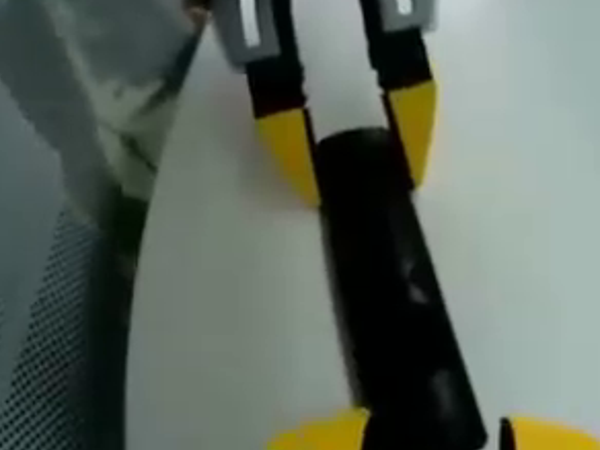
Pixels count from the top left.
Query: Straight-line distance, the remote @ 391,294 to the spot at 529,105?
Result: About 14.2 cm
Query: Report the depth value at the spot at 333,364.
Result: About 16.2 cm
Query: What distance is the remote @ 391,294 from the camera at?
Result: About 15.4 cm
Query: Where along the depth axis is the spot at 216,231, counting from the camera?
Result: About 21.0 cm
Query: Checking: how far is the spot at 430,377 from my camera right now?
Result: About 13.5 cm
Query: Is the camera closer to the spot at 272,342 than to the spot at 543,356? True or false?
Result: False
